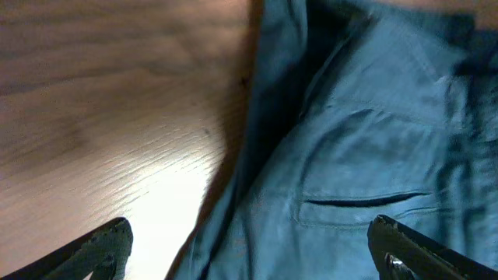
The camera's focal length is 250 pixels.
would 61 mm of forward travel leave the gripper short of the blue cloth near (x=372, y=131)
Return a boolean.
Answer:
true
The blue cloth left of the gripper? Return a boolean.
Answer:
false
